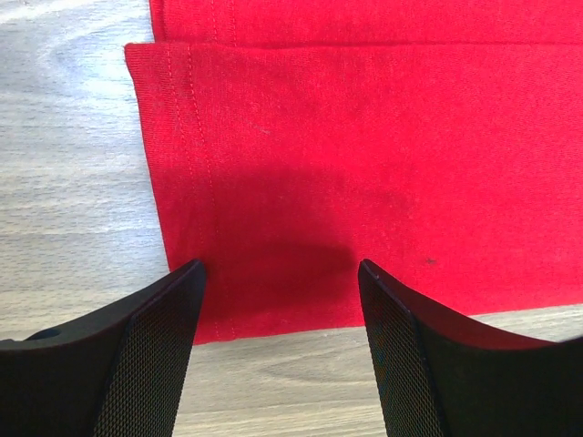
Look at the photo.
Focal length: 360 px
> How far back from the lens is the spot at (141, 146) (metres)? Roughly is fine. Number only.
0.14
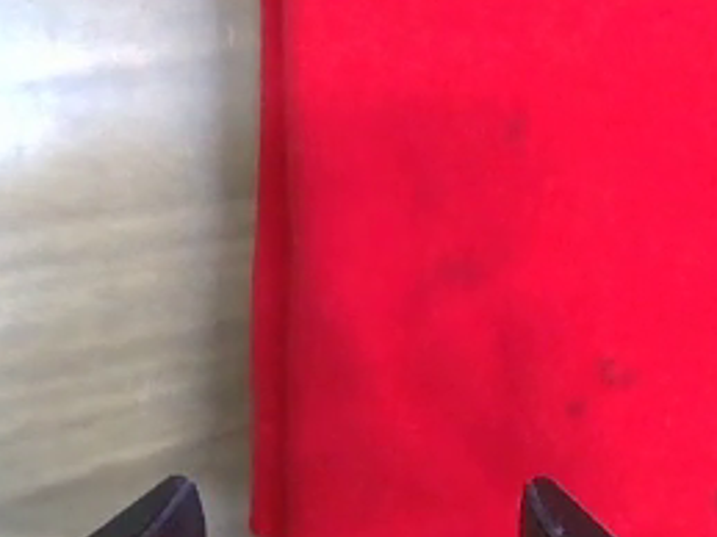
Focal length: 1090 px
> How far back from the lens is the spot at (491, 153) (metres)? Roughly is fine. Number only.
0.21
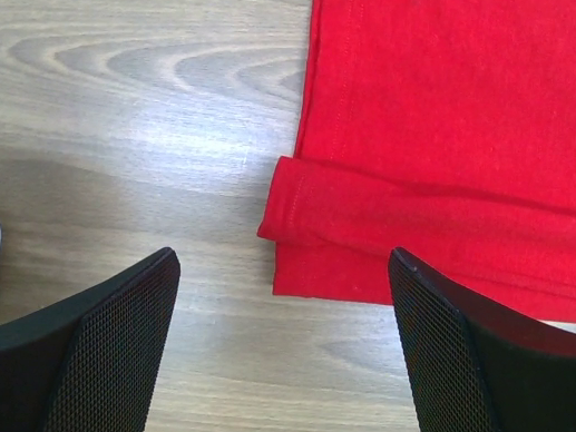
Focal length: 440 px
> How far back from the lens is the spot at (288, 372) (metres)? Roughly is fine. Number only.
0.25
